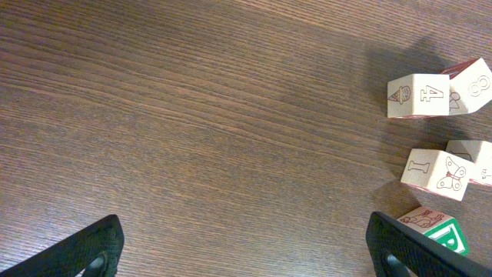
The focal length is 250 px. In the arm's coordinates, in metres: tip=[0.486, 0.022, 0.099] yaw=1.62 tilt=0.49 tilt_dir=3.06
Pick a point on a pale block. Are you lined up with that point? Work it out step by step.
Pale block: pixel (419, 91)
Going straight down, the gripper lands at: (235, 185)
Error right in the image ≈ 0.132 m
Error up in the image ≈ 0.073 m
Image right, in the arm's axes = (cos(yaw), sin(yaw)) = (cos(1.62), sin(1.62)) = (-0.049, 0.999)
Image up, in the arm's axes = (-sin(yaw), cos(yaw)) = (-0.999, -0.049)
Move = error right × image right + error up × image up = 0.132 × (-0.049, 0.999) + 0.073 × (-0.999, -0.049) = (-0.079, 0.128) m
Goal = tip + move = (0.486, 0.022) + (-0.079, 0.128) = (0.407, 0.150) m
Length of the move = √((-0.079)² + 0.128²) = 0.150 m
Lined up (within 0.02 m)? 0.150 ≥ 0.02, so no
